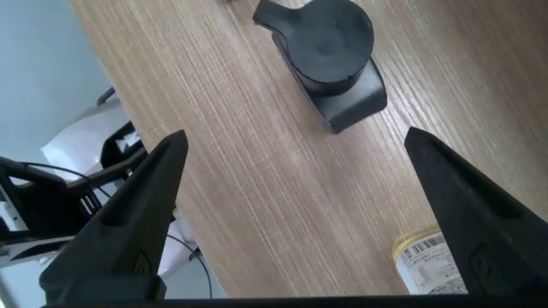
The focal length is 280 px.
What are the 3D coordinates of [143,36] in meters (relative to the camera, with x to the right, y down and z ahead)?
(-0.116, -0.104, 0.249)

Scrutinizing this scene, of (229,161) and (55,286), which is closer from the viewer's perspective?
(55,286)

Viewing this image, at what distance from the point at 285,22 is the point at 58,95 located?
1.28 metres

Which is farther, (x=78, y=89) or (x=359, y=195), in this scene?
(x=78, y=89)

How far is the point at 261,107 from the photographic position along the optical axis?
0.789 ft

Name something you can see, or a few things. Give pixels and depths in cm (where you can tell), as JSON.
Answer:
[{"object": "pale bottle", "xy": [429, 257]}, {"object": "wooden desk", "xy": [257, 222], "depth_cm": 24.5}, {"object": "dark bottle", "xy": [330, 51], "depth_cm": 11.0}]

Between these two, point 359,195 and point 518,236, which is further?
point 359,195

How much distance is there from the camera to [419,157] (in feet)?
0.36

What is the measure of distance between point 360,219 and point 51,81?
1.29 metres

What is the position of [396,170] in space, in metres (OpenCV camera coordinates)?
(0.100, 0.015, 0.228)

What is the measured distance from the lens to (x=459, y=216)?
0.09m

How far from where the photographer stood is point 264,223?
244 mm

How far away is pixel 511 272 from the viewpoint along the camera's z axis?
0.215ft

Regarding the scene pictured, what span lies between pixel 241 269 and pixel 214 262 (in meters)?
0.03

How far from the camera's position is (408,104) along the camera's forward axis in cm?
22.3

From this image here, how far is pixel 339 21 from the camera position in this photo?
0.11 m

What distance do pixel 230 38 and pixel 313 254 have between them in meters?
0.20

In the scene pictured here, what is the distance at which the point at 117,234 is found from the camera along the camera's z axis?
7.2cm
